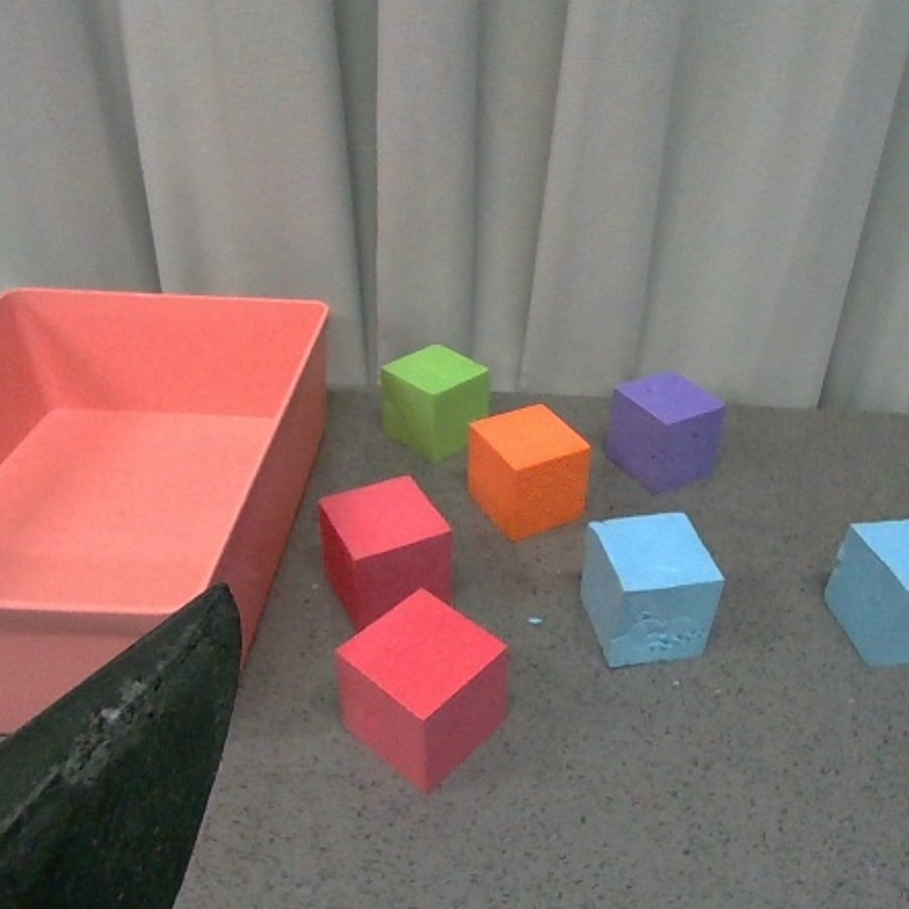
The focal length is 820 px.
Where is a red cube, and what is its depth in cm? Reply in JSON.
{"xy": [388, 542], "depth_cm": 45.3}
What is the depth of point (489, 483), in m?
0.557
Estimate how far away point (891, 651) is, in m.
0.471
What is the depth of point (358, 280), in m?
0.678
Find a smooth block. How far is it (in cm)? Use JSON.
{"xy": [421, 676], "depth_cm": 37.6}
